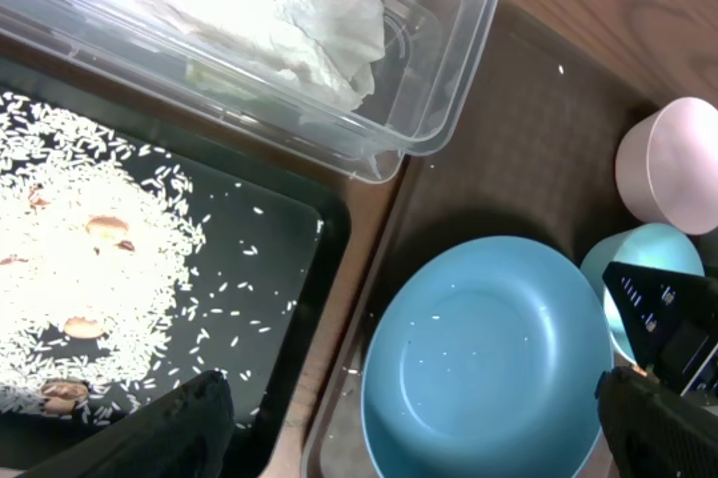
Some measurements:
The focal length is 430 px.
Input: Which side of the fingers is the blue dish at (x=490, y=357) on, and how far over? (in mm)
Output: 62mm right
Input: How far do I need to slide sideways to line up with the light-blue bowl at (x=653, y=245)? (in mm)
Output: 206mm right
